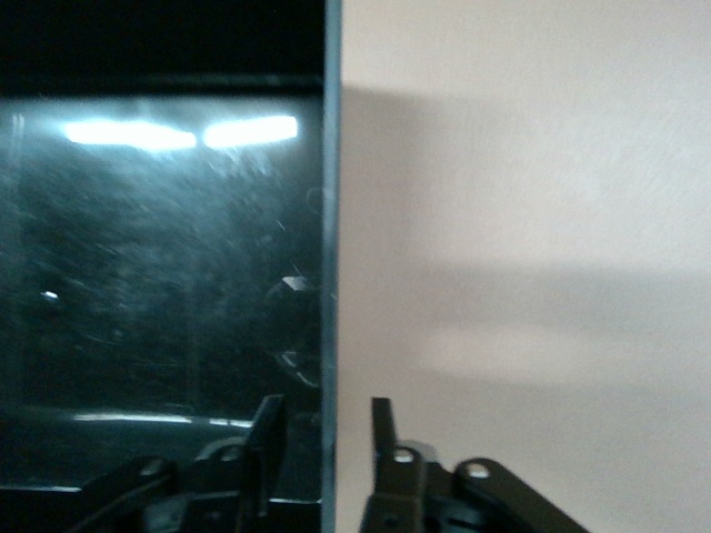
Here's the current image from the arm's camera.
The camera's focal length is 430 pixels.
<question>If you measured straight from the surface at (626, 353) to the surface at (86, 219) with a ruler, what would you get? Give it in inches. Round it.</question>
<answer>11 inches</answer>
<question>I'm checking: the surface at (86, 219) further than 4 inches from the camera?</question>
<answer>Yes</answer>
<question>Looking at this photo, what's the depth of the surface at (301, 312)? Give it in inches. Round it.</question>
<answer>9 inches</answer>
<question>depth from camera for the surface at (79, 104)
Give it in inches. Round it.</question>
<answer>8 inches</answer>
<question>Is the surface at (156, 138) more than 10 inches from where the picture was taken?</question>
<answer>No</answer>
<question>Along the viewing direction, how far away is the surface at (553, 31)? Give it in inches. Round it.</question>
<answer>8 inches</answer>
